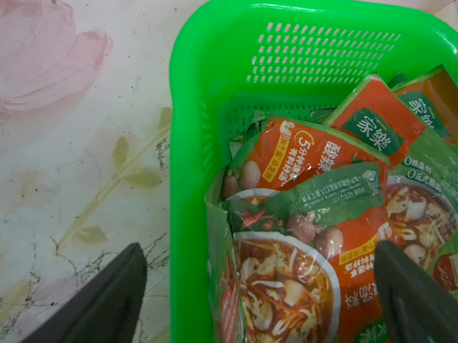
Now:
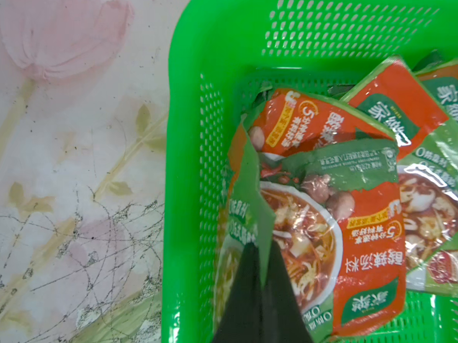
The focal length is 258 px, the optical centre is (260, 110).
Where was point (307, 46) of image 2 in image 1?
[289, 71]
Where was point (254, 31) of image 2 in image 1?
[242, 55]
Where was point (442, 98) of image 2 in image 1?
[414, 111]
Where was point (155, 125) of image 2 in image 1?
[135, 158]
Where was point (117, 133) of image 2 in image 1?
[90, 169]
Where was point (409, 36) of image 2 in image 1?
[377, 61]
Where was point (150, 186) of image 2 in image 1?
[128, 228]
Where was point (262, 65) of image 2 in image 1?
[246, 92]
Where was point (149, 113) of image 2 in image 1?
[128, 145]
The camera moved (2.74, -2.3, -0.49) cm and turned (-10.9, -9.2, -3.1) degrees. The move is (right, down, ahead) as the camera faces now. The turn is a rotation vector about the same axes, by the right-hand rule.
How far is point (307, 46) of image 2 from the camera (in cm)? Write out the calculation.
Match in image 1: (289, 71)
Lens distortion: small
With the camera's turn undone = (289, 71) rotated by (10.9, 9.2, 3.1) degrees = (338, 19)
Parallax in x = 338 - 307 = 31 px
Pixels from centre = 338 - 260 = 78 px
Depth = (focal length * move right - pixels from centre * move ahead) / parallax = (258 * 2.74 - 78 * (-0.49)) / 31 = (706.92 - (-38.22)) / 31 = 745.14 / 31 = 24.0 cm
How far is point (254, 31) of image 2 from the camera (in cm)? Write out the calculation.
Match in image 1: (242, 55)
Lens distortion: small, but non-square pixels can throw off triangulation
Depth ≈ 20.6 cm
